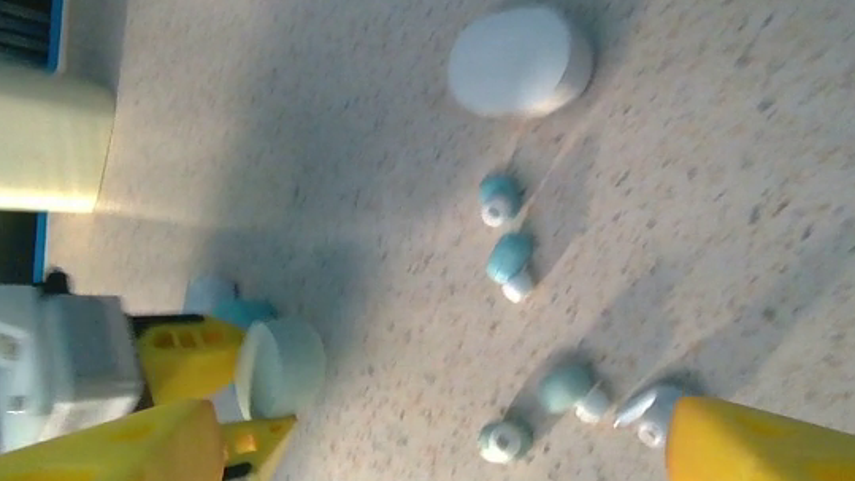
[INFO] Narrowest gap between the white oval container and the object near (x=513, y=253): 4.7 cm
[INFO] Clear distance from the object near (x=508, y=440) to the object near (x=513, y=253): 5.4 cm
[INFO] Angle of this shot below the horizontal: 48°
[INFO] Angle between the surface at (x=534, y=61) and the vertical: 85°
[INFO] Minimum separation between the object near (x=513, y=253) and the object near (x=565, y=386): 3.9 cm
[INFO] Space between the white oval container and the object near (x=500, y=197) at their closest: 2.3 cm
